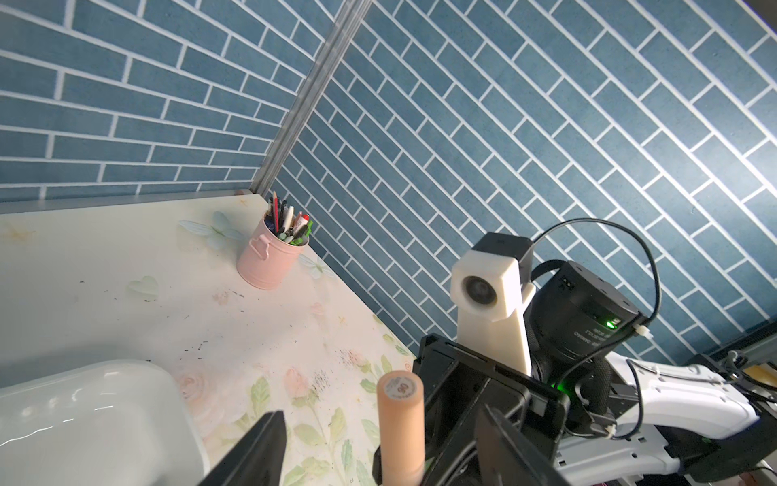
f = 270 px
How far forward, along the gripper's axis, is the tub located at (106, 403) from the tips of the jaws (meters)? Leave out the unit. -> 0.127
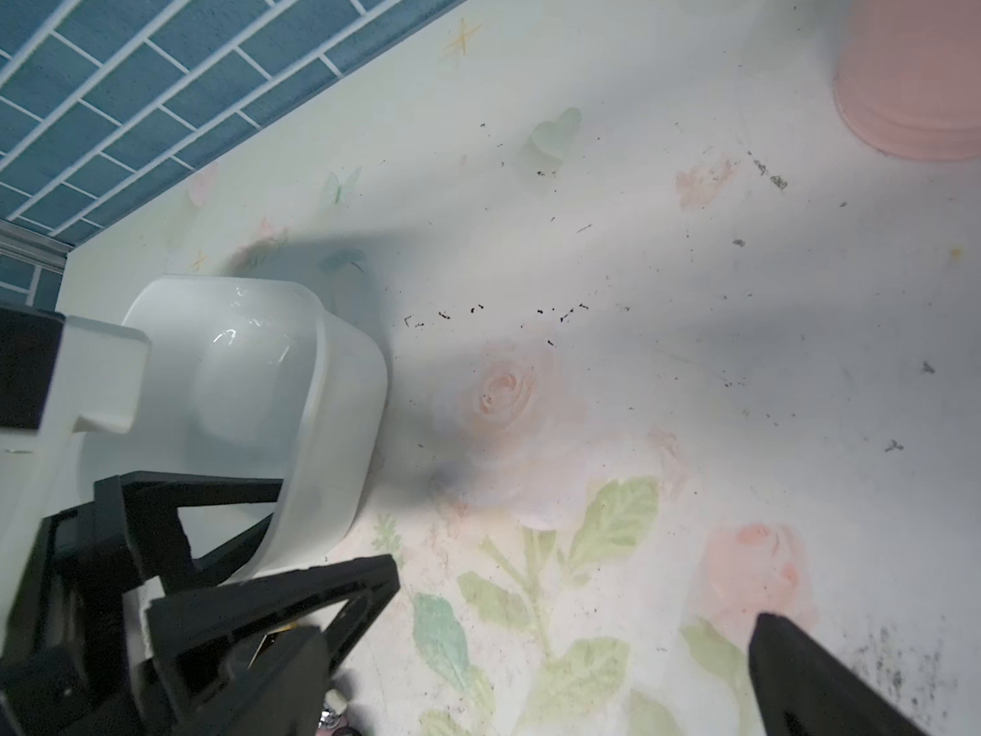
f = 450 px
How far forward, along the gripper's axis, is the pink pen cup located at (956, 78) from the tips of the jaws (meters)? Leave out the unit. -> 0.139
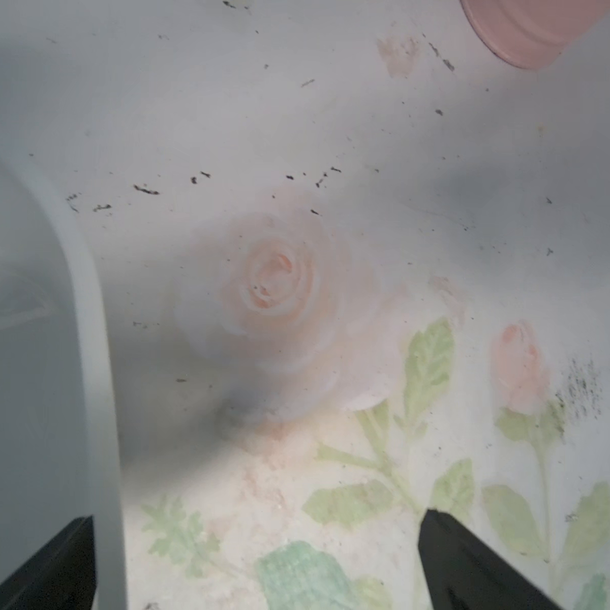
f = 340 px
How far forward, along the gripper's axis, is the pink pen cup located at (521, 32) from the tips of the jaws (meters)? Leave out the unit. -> 0.188
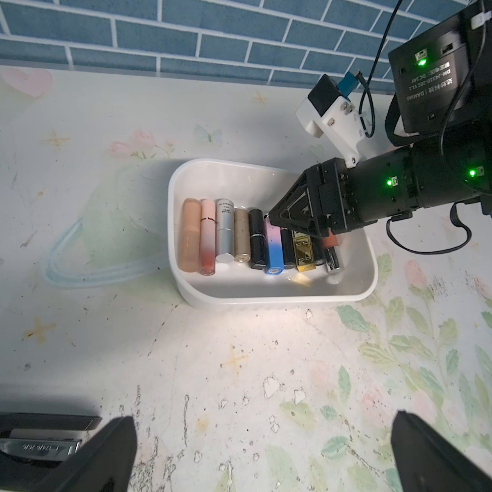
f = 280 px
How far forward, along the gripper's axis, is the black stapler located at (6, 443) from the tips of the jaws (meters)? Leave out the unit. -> 0.061
